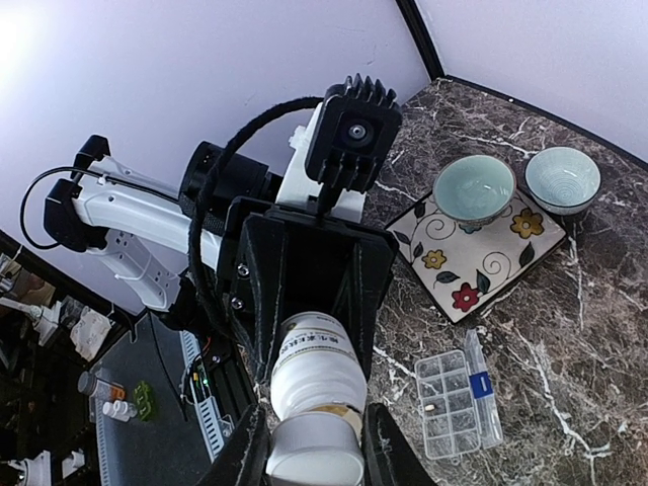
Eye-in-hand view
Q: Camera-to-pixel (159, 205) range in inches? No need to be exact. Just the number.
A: 12
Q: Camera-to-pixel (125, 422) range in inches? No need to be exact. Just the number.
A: 25
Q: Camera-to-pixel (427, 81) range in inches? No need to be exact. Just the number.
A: 31
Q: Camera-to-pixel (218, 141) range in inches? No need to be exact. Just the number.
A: 27
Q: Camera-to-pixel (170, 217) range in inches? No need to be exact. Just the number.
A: 12
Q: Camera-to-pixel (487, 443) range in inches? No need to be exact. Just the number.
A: 12
